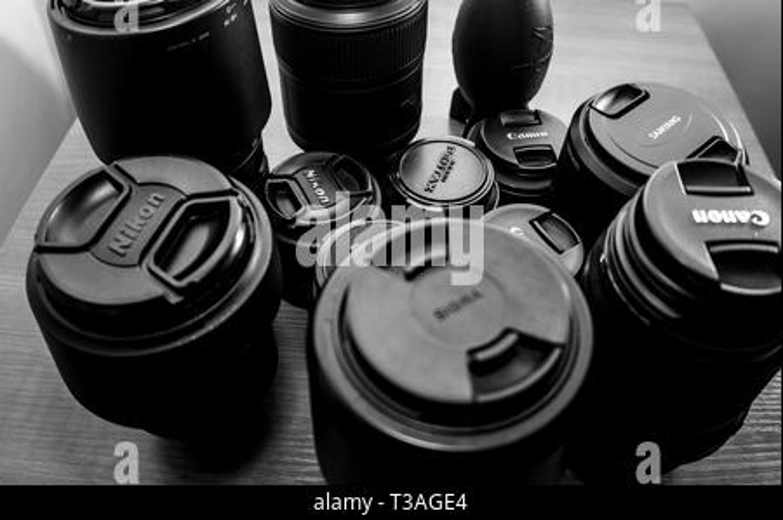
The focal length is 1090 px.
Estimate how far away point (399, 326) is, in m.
0.299
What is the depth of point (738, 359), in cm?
31.4
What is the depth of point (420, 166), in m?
0.442
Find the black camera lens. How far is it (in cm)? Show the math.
Location: (160, 296)
Opposite edges: (112, 167), (213, 435)
Apparent size = sqrt((213 - 112)**2 + (435 - 167)**2) = 286 px
True size ~ 8.8 cm
Distance = focal length * true size / apparent size = 1090 * 8.8 / 286 = 33.5 cm
